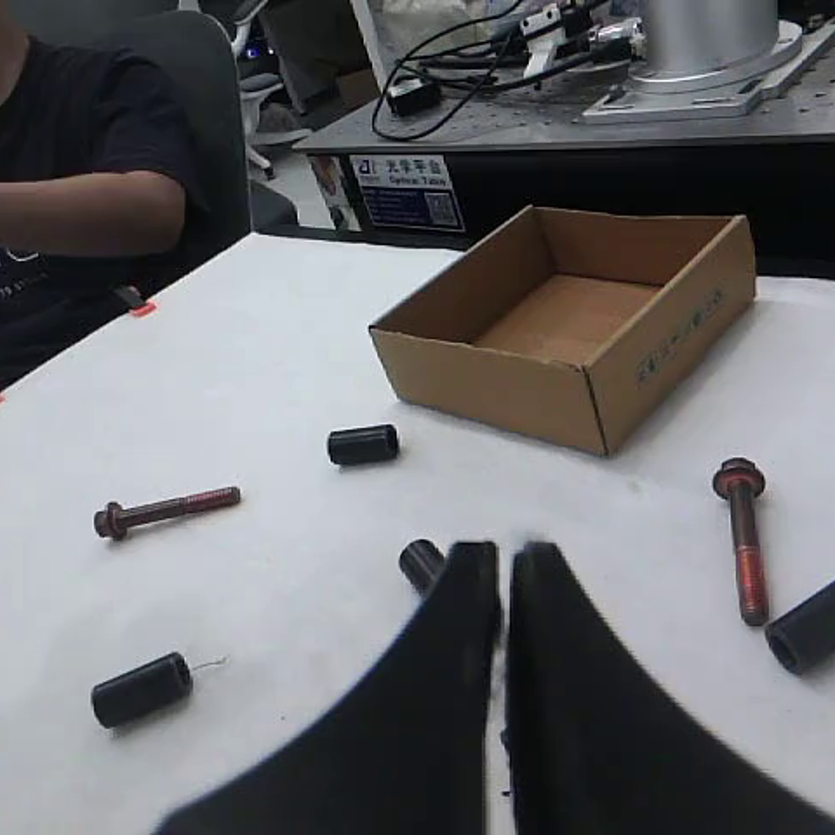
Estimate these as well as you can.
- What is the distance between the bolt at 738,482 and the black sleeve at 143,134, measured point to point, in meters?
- 0.693 meters
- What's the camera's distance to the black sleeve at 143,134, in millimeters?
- 811 millimeters
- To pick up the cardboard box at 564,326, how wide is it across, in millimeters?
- 180 millimeters
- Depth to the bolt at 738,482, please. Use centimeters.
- 33.9 centimeters
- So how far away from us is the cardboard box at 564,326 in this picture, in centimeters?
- 48.9 centimeters
